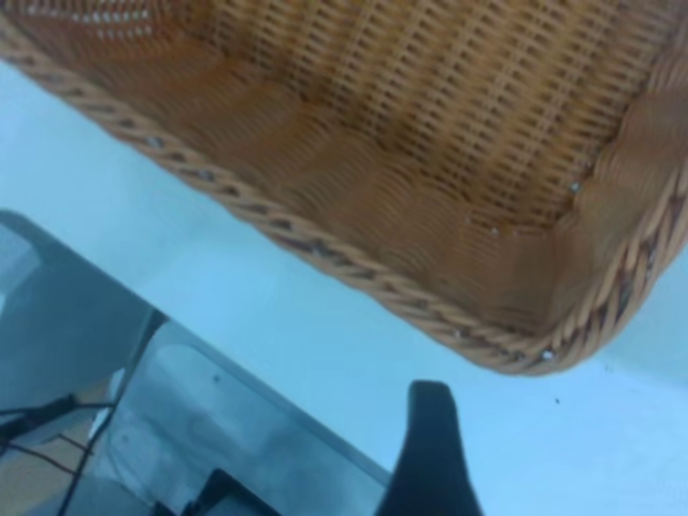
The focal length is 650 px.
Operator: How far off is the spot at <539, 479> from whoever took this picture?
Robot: 12.5in
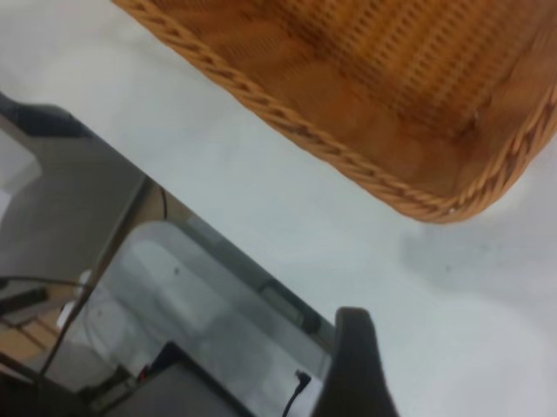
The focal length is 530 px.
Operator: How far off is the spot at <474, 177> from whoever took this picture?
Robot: 10.1in
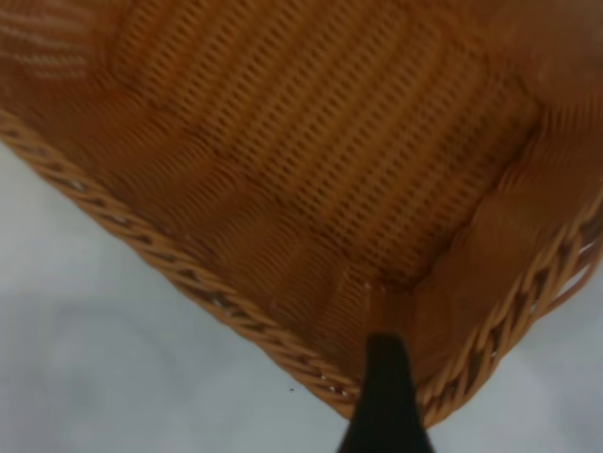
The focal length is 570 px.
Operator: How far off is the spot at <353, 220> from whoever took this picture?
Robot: 12.0in
